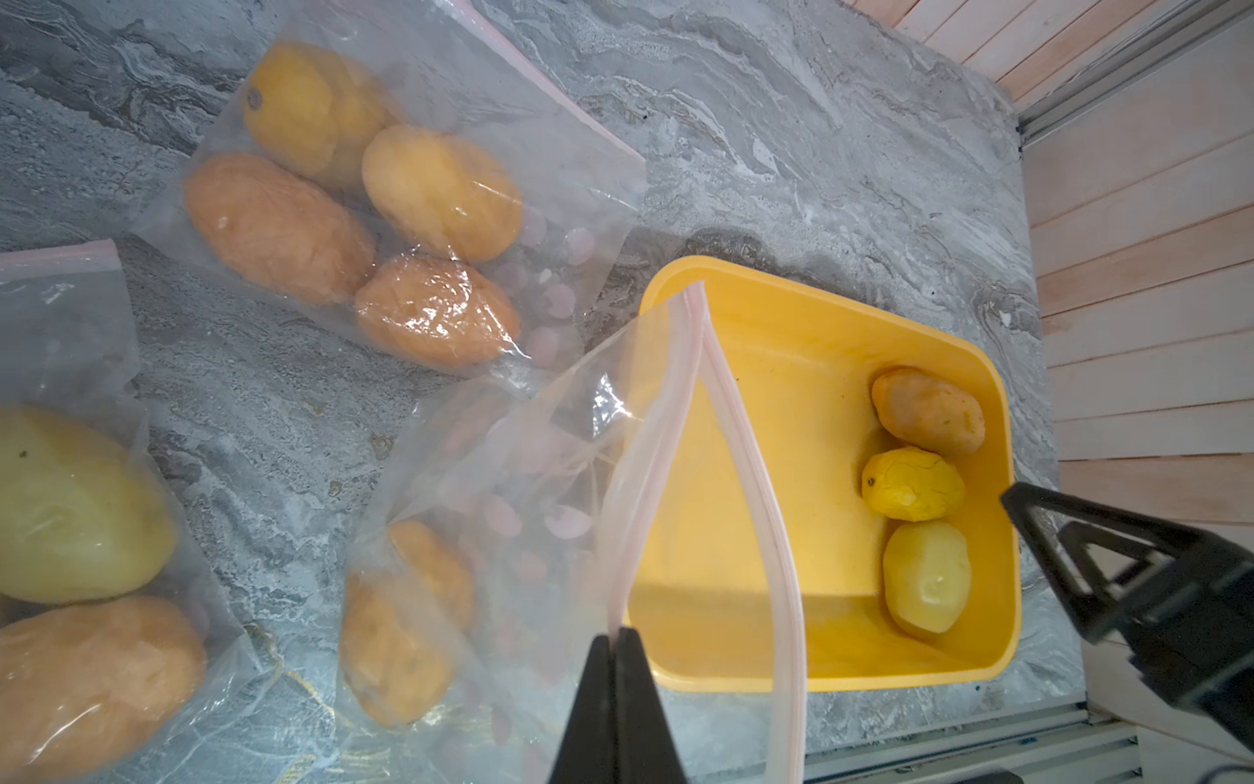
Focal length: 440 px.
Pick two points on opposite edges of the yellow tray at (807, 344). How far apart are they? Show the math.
Real size ≈ 30.1 cm
Opposite edges: (793, 283), (969, 680)
Apparent size = √((969 − 793)² + (680 − 283)²) = 434 px
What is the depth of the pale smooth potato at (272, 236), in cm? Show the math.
Real size ≈ 5.6 cm
Opposite edges: (249, 281), (302, 179)
Apparent size = √((302 − 249)² + (281 − 179)²) = 115 px
Depth = focal length × real size / apparent size = 440 × 5.6 / 115 = 21.4 cm
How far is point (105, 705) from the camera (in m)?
0.18
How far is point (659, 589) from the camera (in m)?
0.31
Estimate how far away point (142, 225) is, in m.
0.24
